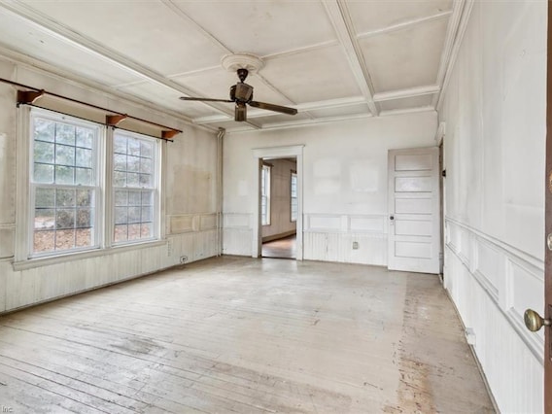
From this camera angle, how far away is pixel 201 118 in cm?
577

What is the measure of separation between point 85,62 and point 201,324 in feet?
10.9

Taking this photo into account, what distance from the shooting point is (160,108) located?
5.18 m

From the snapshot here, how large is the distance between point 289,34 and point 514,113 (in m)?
2.21

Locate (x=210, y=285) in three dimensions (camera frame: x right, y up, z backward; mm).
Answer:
(-948, -1143, -4282)

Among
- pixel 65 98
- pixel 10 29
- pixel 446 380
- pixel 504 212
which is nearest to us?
pixel 504 212

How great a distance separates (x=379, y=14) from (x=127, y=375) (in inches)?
138

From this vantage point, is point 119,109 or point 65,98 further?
point 119,109

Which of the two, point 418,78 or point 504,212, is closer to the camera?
point 504,212

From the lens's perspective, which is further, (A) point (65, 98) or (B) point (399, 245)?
(B) point (399, 245)

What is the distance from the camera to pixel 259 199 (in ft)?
21.0

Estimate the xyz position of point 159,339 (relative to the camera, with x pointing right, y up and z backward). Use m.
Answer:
(-1.02, -1.17, -2.61)

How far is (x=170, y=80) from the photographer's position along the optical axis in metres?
4.07

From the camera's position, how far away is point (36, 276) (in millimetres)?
3598

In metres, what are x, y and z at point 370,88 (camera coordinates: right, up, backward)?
(1.37, 1.70, -4.12)

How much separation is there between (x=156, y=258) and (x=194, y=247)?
0.98 meters

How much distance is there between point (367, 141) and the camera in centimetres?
537

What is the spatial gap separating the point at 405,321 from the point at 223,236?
470 cm

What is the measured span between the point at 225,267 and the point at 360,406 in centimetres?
401

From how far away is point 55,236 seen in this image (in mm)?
3816

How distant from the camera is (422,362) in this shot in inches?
83.0

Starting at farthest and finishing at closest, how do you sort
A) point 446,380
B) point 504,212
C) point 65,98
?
point 65,98 > point 446,380 > point 504,212

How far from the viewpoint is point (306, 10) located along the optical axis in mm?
2506
